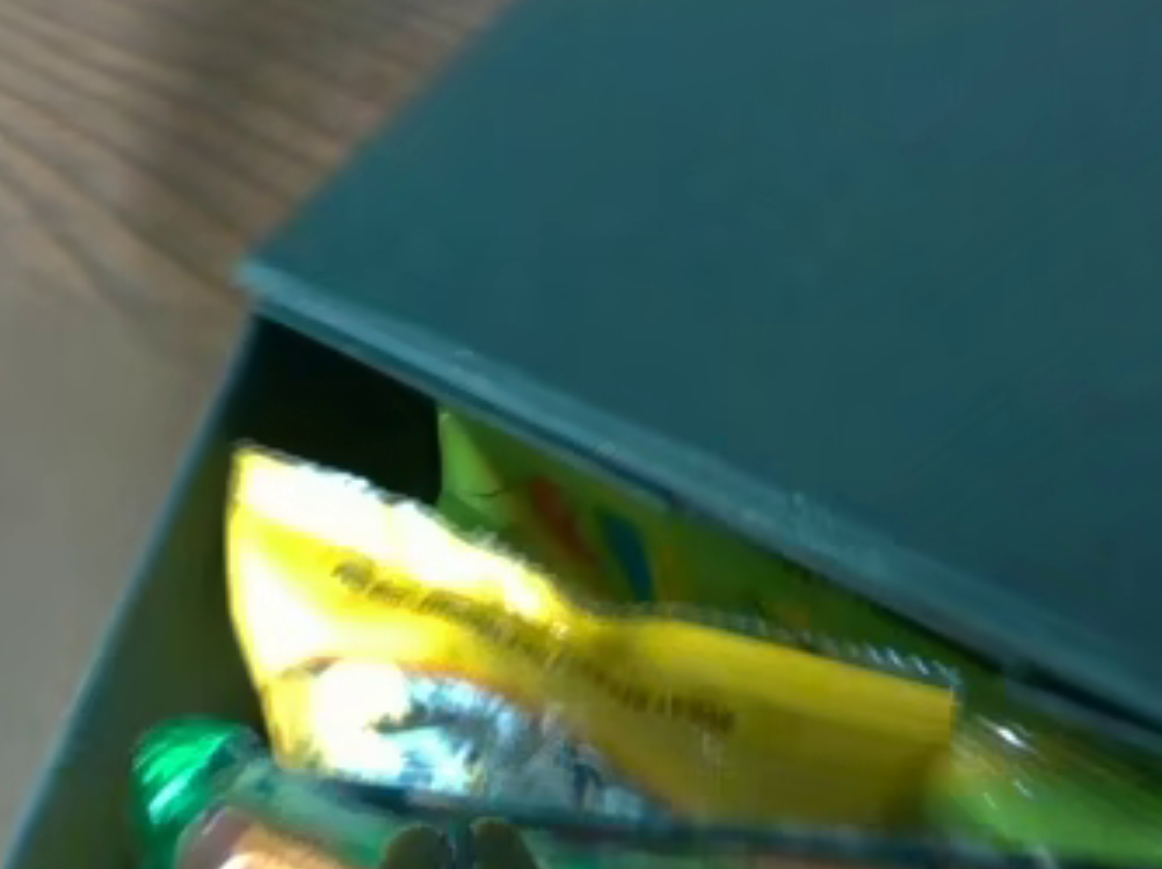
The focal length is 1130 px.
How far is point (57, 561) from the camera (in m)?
0.313
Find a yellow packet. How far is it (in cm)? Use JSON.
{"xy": [454, 679], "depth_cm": 16.3}
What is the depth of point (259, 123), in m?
0.299
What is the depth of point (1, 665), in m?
0.319
